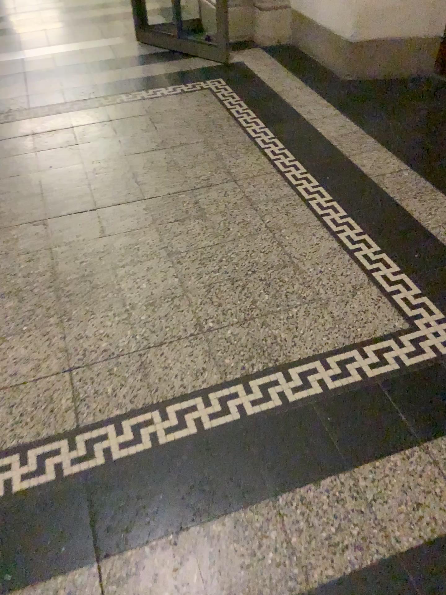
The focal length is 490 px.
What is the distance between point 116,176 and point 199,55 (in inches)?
61.6

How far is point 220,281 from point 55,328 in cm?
56

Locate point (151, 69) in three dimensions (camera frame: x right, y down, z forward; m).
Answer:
(-0.46, -1.43, 3.19)

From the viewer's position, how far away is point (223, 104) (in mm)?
2777

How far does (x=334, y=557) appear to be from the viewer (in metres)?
1.04

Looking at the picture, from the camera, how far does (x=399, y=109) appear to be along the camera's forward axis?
2.64 m

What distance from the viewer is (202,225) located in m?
1.93

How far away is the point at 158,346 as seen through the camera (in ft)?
4.89

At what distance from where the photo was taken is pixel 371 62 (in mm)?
2863

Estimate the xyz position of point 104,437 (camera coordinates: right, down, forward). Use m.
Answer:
(-0.30, 0.38, 1.27)

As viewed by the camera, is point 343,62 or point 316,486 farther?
point 343,62

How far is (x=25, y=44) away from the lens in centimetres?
366

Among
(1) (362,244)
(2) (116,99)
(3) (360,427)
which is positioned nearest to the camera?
(3) (360,427)

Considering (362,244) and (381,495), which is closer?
(381,495)

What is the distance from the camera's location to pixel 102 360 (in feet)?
4.78

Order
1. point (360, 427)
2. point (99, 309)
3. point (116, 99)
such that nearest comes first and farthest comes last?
1. point (360, 427)
2. point (99, 309)
3. point (116, 99)

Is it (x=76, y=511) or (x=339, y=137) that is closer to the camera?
(x=76, y=511)

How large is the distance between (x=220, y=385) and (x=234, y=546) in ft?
1.38

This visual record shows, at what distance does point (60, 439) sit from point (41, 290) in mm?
603

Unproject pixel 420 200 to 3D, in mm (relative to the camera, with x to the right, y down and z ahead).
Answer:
(805, -370, 2002)

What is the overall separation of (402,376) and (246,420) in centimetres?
46

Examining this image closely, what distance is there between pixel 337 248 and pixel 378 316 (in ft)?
1.16

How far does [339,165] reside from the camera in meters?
2.24
